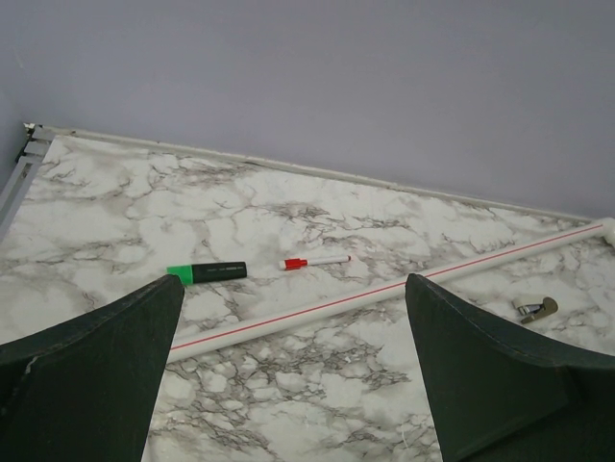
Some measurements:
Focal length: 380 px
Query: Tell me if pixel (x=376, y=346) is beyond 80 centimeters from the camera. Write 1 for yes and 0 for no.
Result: 0
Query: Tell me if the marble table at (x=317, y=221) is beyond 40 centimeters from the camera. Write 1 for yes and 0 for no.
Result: 1
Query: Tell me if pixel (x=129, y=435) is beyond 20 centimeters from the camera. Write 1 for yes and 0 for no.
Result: 0
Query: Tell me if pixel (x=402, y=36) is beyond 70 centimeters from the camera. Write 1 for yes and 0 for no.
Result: 0
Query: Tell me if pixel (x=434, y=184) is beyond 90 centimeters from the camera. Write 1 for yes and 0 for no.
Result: 0
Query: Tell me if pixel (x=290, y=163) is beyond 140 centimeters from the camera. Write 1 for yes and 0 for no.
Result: 0
